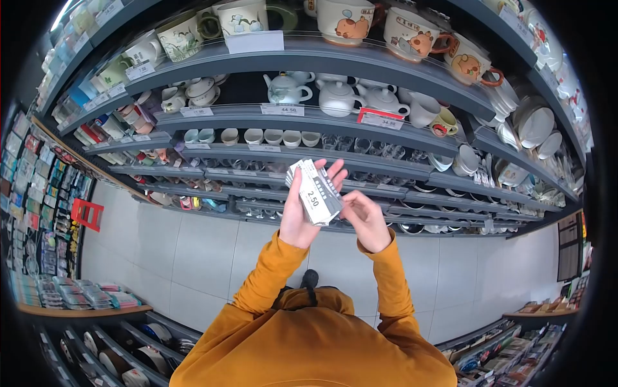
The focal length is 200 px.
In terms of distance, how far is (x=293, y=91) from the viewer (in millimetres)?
391

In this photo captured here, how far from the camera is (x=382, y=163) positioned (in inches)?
22.79

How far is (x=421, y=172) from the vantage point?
57.2 centimetres

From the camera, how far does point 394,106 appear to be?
1.286ft

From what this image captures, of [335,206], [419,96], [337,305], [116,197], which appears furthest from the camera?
[116,197]

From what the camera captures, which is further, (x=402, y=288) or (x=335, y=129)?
(x=335, y=129)

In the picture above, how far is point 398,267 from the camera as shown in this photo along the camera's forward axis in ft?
1.008

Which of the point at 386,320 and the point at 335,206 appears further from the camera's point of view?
the point at 386,320

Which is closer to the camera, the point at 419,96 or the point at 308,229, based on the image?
the point at 308,229

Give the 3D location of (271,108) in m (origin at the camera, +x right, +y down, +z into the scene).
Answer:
(-0.061, -0.203, 0.419)

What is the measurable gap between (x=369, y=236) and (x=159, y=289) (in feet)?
6.652

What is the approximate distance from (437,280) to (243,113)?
195.0cm

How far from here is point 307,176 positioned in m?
0.319

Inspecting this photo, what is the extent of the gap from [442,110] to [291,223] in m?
0.450

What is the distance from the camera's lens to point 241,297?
36.0 centimetres

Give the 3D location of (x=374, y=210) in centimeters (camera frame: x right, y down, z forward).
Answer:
(12.6, 2.2, 30.9)

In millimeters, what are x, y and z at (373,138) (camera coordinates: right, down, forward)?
(228, -180, 548)

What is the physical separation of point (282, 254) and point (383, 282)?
219mm

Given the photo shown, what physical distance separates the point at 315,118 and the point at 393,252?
13.26 inches

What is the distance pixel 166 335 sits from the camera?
106.4 cm

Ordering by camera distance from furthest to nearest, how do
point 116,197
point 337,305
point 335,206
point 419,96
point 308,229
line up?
1. point 116,197
2. point 337,305
3. point 419,96
4. point 308,229
5. point 335,206

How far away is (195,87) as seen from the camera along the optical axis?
397mm

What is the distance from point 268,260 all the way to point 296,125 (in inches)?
15.68
